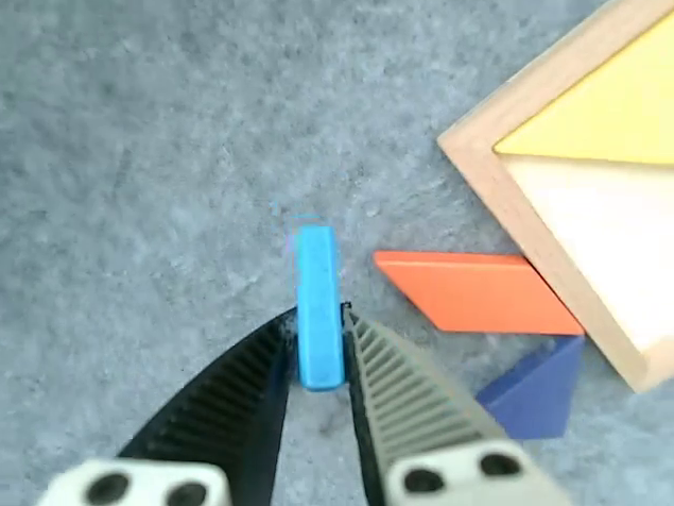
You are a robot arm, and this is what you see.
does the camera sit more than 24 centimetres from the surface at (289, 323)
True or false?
false
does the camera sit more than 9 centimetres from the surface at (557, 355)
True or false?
true
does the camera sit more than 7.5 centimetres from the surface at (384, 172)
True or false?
true
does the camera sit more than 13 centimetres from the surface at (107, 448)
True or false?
true
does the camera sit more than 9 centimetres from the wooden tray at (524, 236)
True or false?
true
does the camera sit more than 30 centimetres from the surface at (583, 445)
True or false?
false
